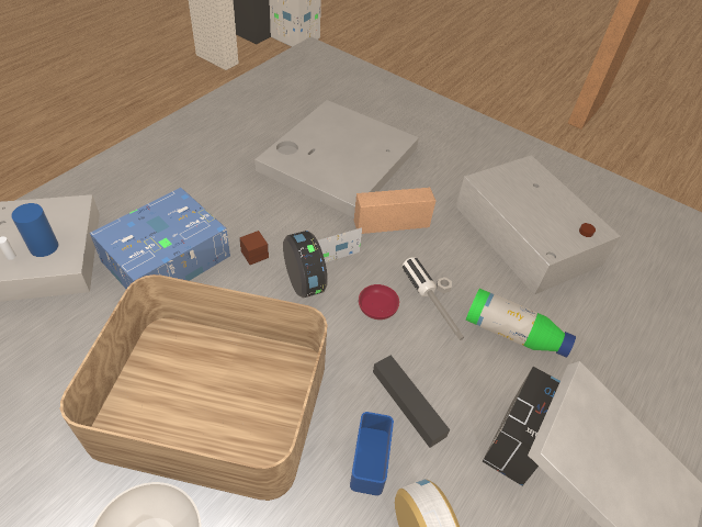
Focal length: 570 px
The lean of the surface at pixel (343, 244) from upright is 0 degrees.
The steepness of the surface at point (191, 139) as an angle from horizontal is 0 degrees.
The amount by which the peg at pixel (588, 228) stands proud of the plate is 0.3 inches.
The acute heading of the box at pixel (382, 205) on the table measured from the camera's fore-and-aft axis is 74 degrees.
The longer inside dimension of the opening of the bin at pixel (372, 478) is 2.8 inches.
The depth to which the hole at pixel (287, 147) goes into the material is 0.4 inches.
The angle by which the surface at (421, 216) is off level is 90 degrees.
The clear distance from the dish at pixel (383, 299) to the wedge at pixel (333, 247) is 2.8 inches.
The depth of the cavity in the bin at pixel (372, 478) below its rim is 1.4 inches.
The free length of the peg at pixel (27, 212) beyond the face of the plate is 2.4 inches.
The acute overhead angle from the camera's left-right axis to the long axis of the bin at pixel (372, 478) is 81 degrees.
